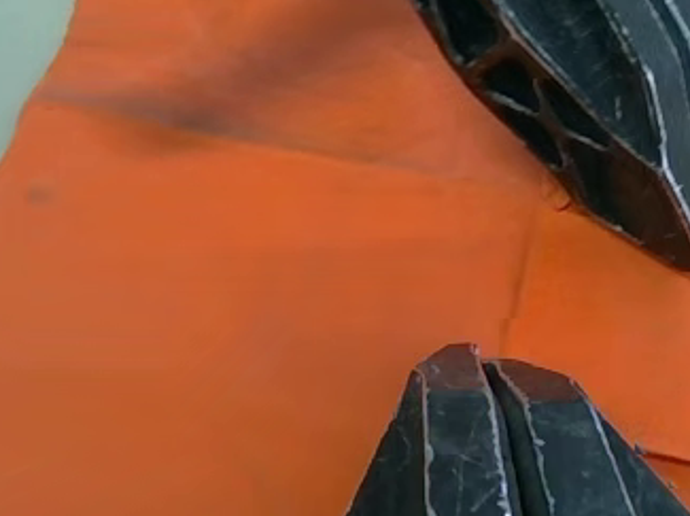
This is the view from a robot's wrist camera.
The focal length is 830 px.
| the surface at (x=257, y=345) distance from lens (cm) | 10.9 |
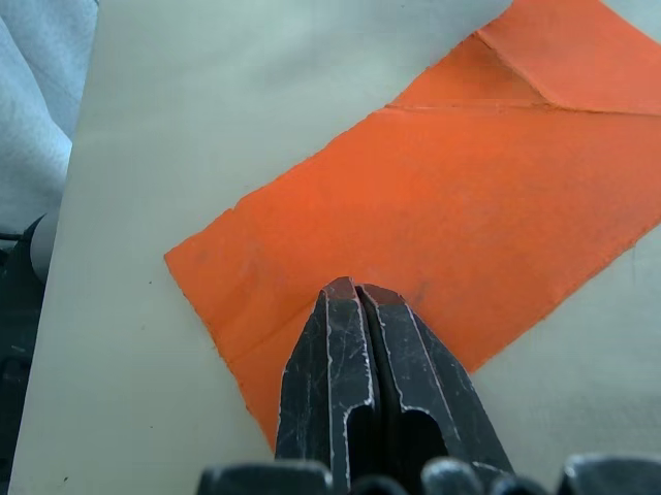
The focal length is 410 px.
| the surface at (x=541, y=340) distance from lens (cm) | 9.1 |
